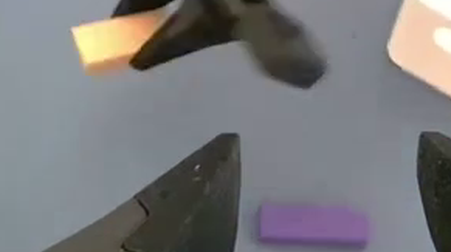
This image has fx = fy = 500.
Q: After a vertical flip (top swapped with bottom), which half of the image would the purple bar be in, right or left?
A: right
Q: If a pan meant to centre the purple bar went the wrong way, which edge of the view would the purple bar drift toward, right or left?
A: right
